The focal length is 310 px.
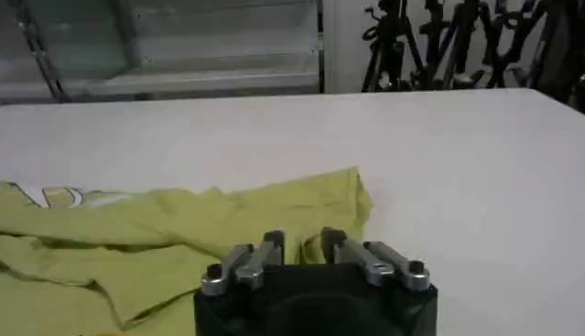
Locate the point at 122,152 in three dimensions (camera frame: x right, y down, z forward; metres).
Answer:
(-0.252, -0.022, 0.457)

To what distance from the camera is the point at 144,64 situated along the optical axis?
1.48 metres

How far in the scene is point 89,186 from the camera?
0.38 metres

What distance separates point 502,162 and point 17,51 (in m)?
2.15

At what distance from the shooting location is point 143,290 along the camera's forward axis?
226 mm

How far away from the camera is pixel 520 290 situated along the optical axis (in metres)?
0.20

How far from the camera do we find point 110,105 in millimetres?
696

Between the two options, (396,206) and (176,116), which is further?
(176,116)

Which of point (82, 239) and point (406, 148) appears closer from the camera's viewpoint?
point (82, 239)

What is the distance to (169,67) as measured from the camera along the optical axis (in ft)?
4.49

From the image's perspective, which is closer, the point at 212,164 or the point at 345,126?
the point at 212,164

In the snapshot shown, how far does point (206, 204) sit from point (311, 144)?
7.01 inches

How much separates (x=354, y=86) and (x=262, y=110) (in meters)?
1.01

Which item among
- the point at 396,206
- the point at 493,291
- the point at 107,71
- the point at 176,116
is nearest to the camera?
the point at 493,291

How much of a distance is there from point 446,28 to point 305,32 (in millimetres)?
565

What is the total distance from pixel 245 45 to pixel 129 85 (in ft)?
1.72

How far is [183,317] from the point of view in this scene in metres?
0.21

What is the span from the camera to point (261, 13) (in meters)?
1.33

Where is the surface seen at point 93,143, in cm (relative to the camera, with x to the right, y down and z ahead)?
(-32.2, -4.0, 50.0)

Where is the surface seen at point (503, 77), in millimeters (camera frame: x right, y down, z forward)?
(808, -345, 1155)

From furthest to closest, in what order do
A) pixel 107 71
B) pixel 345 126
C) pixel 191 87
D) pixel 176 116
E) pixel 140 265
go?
pixel 107 71 > pixel 191 87 > pixel 176 116 > pixel 345 126 > pixel 140 265

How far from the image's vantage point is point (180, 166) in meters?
0.41

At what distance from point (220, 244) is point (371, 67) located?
1.16 m
